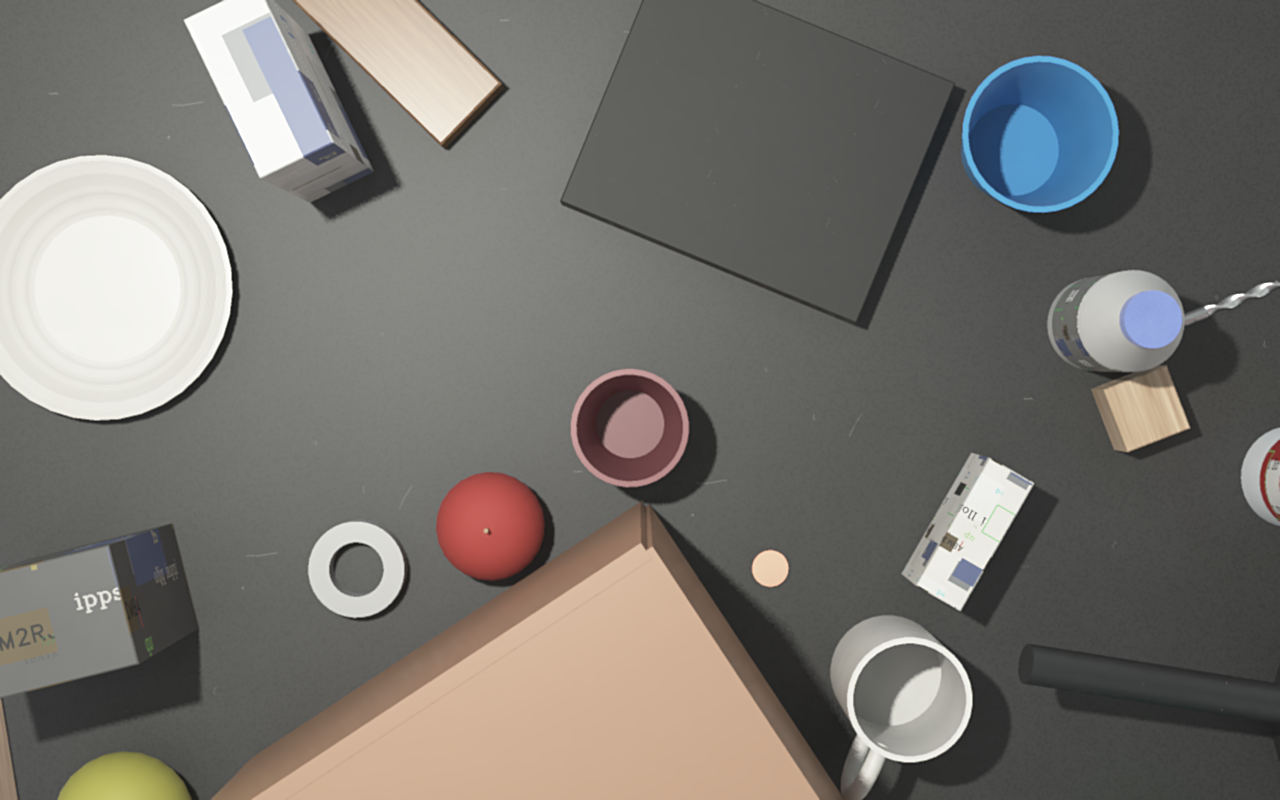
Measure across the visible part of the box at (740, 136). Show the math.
Real size ≈ 18.3 cm
Edge pixels: (609, 82), (904, 204)
Size in the image = √((904 - 609)² + (204 - 82)²) = 319 px
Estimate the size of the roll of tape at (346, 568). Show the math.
Real size ≈ 5.6 cm
Edge pixels: (309, 568), (406, 568)
Size in the image = 406 - 309 = 97 px
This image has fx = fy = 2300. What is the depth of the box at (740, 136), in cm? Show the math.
Depth = focal length · real size / size in the image = 2300 · 18.3 / 319 = 131.9 cm
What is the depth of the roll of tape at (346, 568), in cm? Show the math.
Depth = focal length · real size / size in the image = 2300 · 5.6 / 97 = 132.8 cm
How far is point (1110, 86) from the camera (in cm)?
134.9
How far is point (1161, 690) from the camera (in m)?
1.243
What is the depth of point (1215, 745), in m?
1.355
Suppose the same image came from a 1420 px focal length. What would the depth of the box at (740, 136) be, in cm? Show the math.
Depth = focal length · real size / size in the image = 1420 · 18.3 / 319 = 81.5 cm
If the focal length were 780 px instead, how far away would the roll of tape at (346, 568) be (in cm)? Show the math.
Depth = focal length · real size / size in the image = 780 · 5.6 / 97 = 45.0 cm
